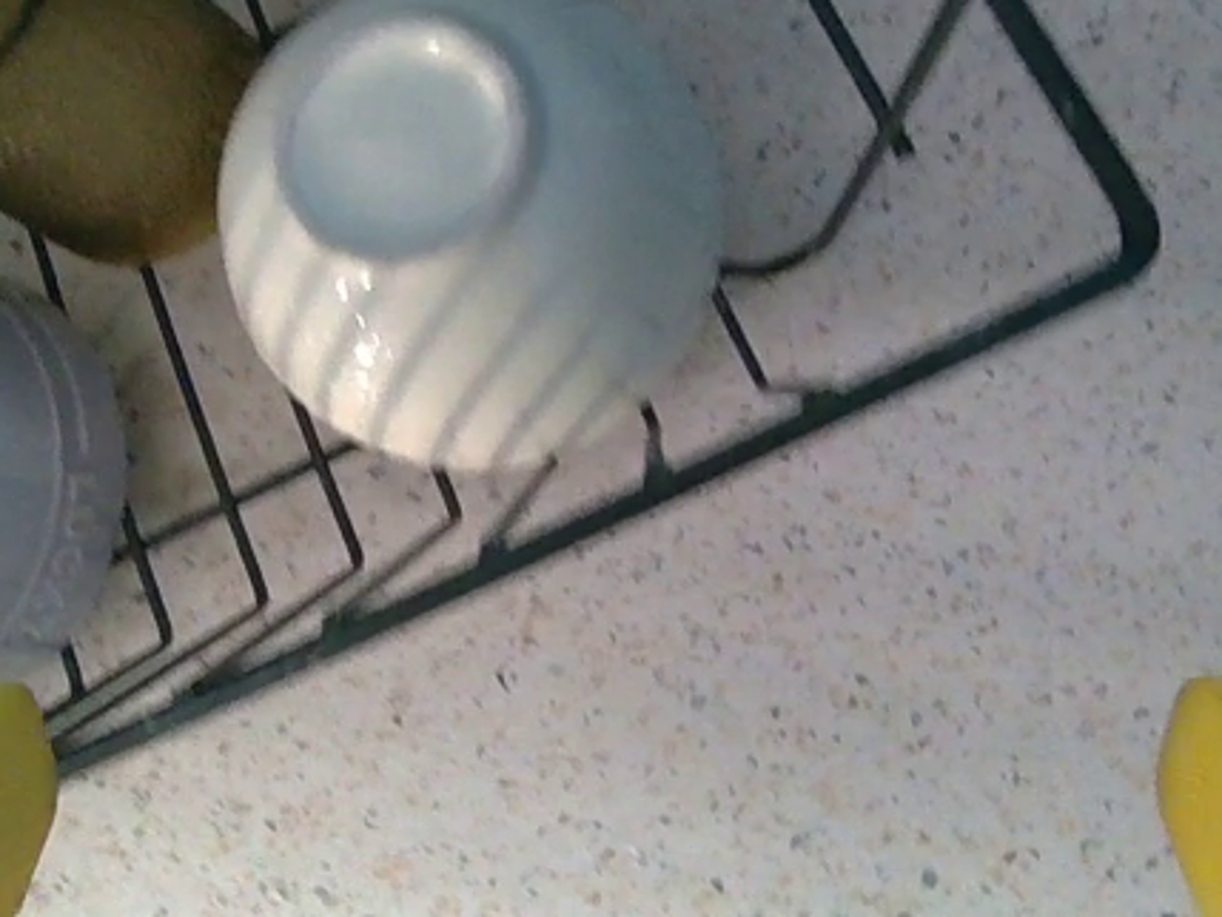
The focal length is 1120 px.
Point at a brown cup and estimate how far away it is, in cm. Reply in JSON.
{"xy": [27, 44], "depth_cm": 21.2}
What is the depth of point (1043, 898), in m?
0.240
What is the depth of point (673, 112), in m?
0.220
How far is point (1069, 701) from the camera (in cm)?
24.8
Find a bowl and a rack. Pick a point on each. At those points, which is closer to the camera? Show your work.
Bowl: pixel (471, 177), depth ≈ 19.6 cm
Rack: pixel (457, 539), depth ≈ 27.9 cm
Compare the depths: 19.6 < 27.9
Answer: bowl
